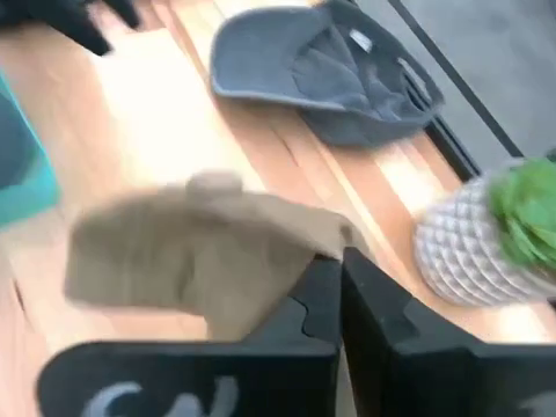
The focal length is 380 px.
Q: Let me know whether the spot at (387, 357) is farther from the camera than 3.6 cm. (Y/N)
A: Y
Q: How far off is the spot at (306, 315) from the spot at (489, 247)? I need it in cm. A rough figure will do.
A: My estimate is 31 cm.
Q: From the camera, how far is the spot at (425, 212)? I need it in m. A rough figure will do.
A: The spot at (425, 212) sits about 0.44 m away.
